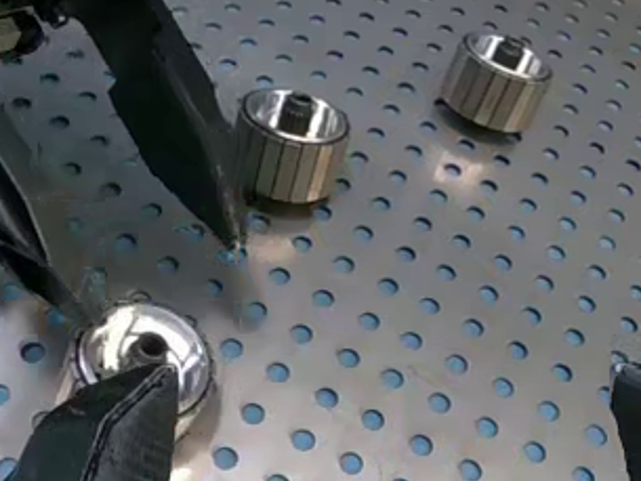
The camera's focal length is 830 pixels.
Would a 20 millimeters slot accommodate the short silver-grey metal roller @ [497, 85] widthwise? (Y/N)
N
